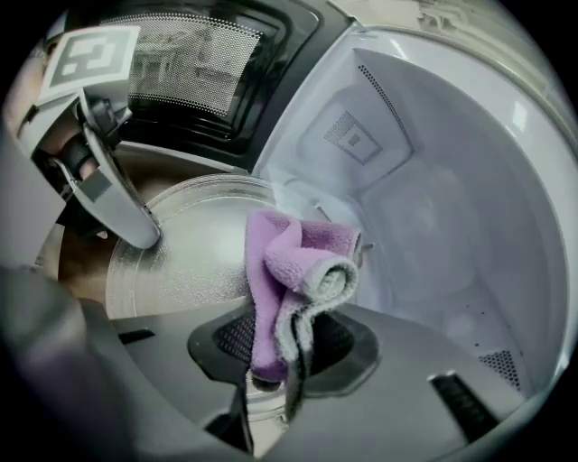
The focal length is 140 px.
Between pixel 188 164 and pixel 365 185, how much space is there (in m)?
0.36

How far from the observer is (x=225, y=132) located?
0.501ft

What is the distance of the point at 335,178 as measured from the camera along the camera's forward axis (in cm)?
26.2

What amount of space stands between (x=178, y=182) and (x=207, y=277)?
0.469ft

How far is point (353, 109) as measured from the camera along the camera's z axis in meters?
0.15

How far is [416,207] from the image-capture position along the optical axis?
0.22 m

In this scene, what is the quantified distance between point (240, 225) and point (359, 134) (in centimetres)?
24.0

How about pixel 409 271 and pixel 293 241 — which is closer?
pixel 293 241

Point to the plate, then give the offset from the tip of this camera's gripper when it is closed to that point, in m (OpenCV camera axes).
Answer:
[185,243], offset (-0.092, -0.040, 0.005)

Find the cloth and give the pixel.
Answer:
(294, 271)

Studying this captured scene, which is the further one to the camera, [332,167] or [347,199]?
[347,199]

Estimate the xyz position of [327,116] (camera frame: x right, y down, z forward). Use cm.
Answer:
(5.2, -15.7, 15.5)

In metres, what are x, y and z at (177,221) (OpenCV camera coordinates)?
(-0.111, -0.008, 0.112)

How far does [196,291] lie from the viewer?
103mm

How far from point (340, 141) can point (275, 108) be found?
12.8 cm

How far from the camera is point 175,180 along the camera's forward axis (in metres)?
0.15

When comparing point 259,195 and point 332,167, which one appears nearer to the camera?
point 259,195

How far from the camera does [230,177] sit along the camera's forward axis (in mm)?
143

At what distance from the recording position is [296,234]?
0.10 metres
